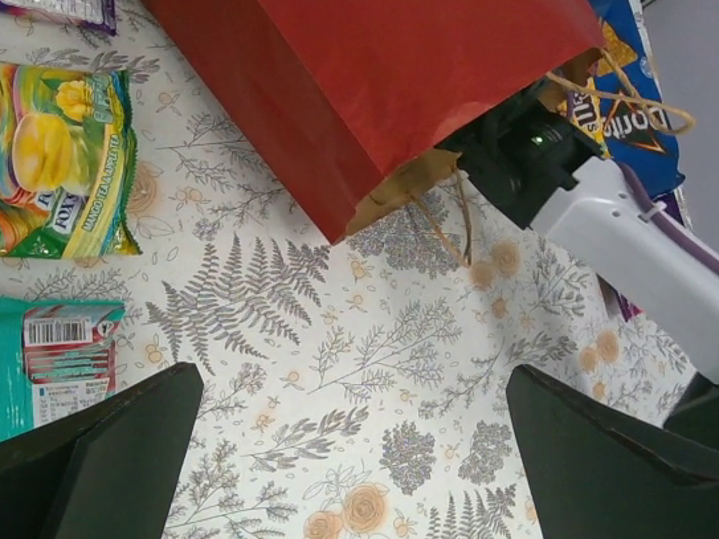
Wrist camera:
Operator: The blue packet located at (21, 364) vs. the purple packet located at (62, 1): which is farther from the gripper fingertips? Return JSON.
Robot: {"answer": "purple packet"}
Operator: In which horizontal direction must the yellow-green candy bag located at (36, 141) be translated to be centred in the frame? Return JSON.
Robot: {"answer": "right"}
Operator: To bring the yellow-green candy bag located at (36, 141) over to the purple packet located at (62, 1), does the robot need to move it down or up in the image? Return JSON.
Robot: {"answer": "up"}
